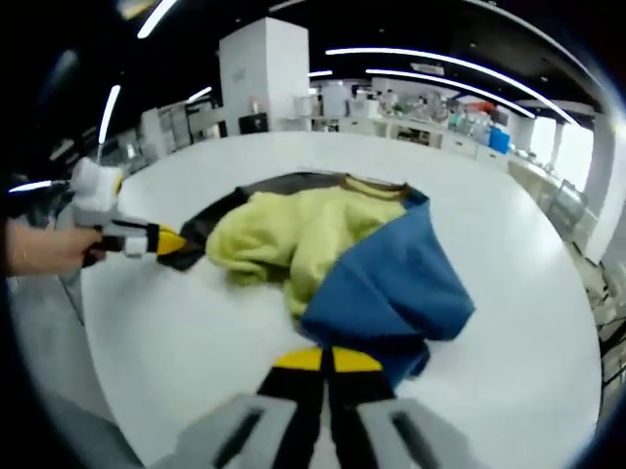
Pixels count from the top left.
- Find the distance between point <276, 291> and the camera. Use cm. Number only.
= 19.8
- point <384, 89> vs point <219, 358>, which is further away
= point <384, 89>
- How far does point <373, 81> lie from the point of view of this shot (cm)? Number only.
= 483.1
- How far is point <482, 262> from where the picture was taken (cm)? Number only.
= 21.9
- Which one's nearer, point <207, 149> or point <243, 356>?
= point <243, 356>
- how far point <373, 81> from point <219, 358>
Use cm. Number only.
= 750.2
